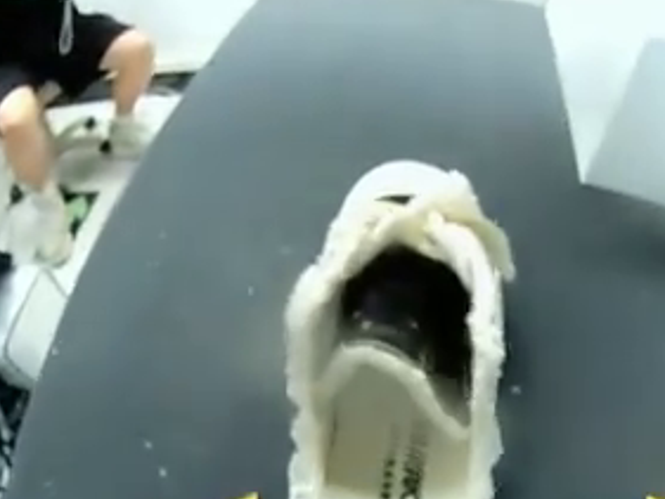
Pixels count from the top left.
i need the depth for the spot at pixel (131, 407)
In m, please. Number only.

0.259

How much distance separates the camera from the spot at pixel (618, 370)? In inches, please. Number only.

10.1

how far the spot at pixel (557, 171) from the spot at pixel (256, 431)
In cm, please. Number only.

29.8

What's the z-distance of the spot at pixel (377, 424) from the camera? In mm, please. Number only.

208

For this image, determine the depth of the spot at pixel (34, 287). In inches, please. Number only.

35.2

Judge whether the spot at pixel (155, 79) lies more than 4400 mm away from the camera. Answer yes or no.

no

